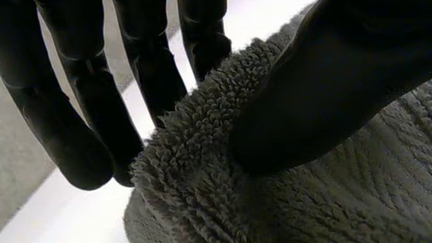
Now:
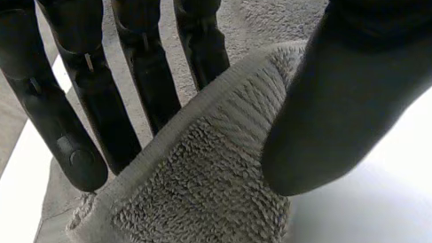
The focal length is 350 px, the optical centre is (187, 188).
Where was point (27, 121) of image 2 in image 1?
hidden
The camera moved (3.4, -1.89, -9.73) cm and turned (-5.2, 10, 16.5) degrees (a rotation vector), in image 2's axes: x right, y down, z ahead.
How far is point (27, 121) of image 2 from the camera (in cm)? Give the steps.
Match in image 1: hidden, so can't triangulate
Estimated depth ≈ 61.0 cm
